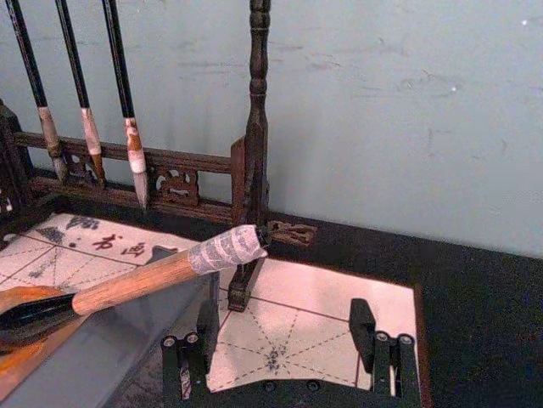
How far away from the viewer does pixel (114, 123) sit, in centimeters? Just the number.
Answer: 42
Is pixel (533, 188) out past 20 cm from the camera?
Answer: yes
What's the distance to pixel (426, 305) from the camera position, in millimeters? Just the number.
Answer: 274
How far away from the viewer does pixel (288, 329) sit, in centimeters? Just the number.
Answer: 25
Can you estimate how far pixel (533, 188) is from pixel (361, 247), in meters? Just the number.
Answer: 0.17
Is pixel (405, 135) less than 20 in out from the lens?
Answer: yes
